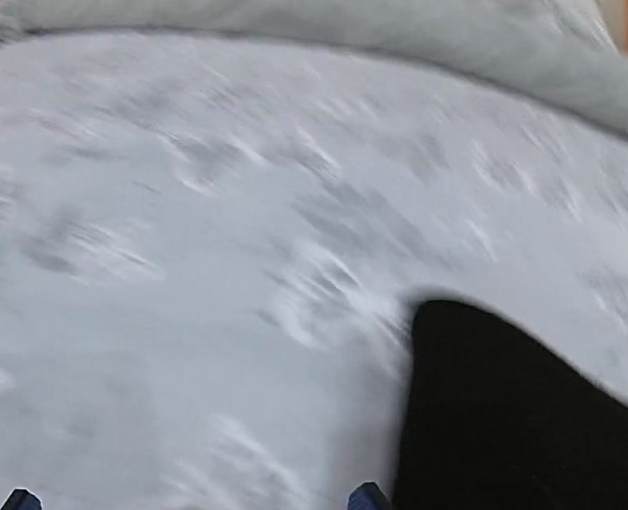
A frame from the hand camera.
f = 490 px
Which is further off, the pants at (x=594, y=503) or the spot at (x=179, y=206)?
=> The spot at (x=179, y=206).
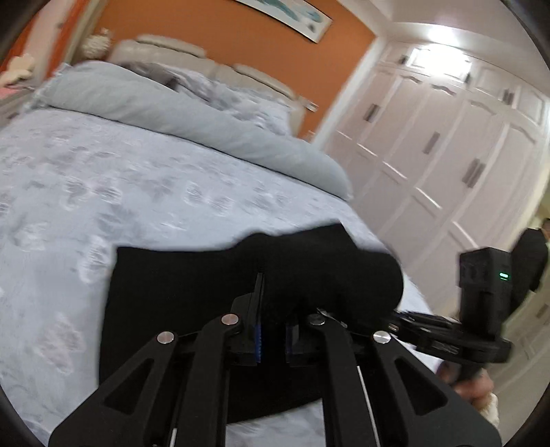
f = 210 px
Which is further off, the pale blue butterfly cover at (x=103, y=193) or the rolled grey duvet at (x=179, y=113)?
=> The rolled grey duvet.
